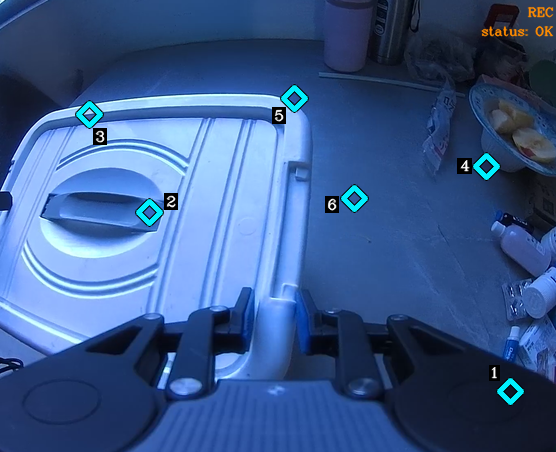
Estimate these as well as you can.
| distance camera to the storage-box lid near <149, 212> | 0.18 metres |
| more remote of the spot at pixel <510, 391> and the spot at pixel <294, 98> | The spot at pixel <294, 98> |
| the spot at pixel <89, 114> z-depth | 0.21 metres |
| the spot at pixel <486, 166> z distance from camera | 0.40 metres |
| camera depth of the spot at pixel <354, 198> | 0.39 metres |
